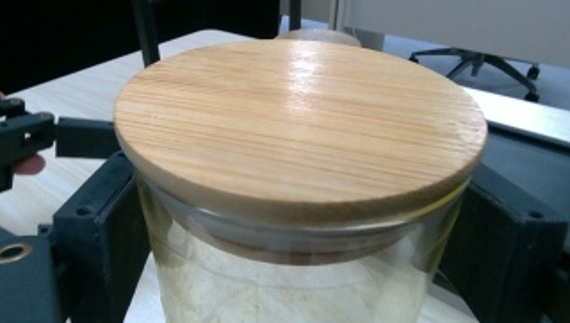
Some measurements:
<question>Estimate the extra distance from the camera to point column 155, row 281 compared with point column 398, row 163. Reply in plain English.</question>
<answer>Estimated 0.17 m.</answer>
<question>Estimate, in the real 3D scene, the distance from point column 155, row 281 to point column 533, row 107. Reply in plain English.</question>
<answer>approx 0.42 m</answer>
<question>Distance of point column 173, row 206 from camera < 0.04 m? Answer yes or no.</question>
<answer>No.</answer>
